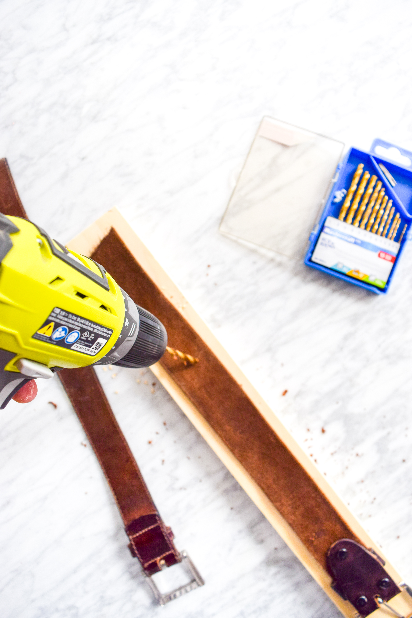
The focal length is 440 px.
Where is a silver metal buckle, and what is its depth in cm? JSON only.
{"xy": [181, 589], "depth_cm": 44.8}
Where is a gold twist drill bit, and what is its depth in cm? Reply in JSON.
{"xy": [351, 191], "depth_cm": 43.7}
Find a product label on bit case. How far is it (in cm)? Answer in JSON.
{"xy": [355, 252], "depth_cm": 43.8}
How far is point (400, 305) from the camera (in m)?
0.455
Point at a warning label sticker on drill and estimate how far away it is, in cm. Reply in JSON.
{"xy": [73, 332], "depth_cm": 28.3}
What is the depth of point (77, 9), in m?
0.467
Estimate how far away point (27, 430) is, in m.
0.467
